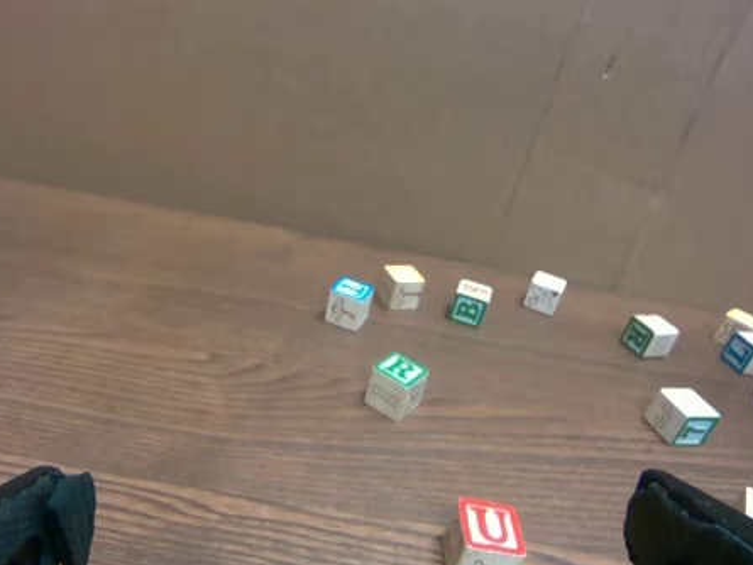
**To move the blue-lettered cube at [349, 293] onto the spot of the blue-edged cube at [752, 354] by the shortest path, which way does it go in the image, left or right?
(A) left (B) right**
B

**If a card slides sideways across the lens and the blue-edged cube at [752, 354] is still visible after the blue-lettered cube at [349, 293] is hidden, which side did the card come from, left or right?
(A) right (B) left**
B

